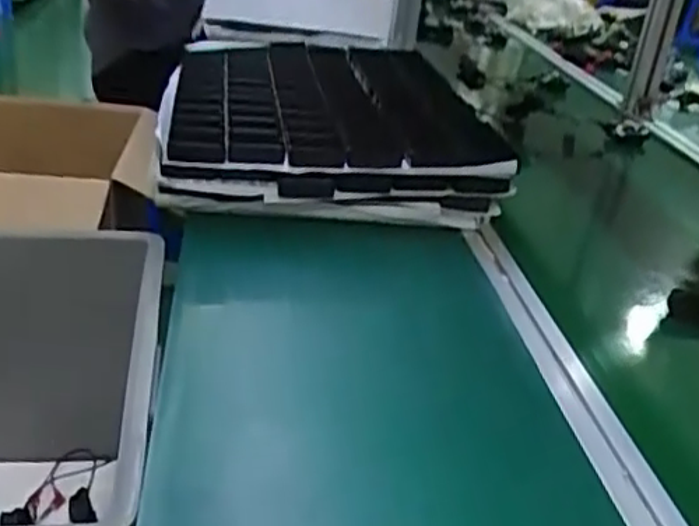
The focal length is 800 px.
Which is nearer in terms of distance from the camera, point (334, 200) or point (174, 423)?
point (174, 423)

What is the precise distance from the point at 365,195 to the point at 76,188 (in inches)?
25.26

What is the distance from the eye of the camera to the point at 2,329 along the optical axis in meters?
0.802

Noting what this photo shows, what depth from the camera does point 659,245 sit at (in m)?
1.457

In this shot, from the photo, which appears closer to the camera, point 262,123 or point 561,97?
point 262,123

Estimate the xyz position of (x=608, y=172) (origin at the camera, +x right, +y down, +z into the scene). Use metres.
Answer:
(0.438, -0.152, 1.356)

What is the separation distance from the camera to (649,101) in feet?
4.470

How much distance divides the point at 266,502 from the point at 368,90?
62.7 centimetres

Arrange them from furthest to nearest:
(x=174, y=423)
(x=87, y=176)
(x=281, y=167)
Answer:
(x=87, y=176) > (x=281, y=167) > (x=174, y=423)

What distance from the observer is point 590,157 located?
1.313 m

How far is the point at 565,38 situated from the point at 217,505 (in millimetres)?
1540

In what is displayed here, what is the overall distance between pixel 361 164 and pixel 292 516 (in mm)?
415

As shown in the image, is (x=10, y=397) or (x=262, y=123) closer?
(x=10, y=397)

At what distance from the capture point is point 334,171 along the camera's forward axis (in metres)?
0.818

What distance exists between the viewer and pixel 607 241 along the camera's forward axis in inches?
59.12

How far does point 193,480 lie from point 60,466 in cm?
46.4

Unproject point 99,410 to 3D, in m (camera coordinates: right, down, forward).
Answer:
(-0.267, 0.158, 0.850)

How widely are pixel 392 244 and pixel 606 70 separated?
945mm

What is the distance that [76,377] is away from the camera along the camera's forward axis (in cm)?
82.5

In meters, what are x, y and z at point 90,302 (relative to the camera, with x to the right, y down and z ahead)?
(-0.246, 0.038, 0.754)

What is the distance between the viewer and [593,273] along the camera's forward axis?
155.0 centimetres

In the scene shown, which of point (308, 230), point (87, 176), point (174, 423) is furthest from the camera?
point (87, 176)

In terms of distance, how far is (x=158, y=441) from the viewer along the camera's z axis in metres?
0.526
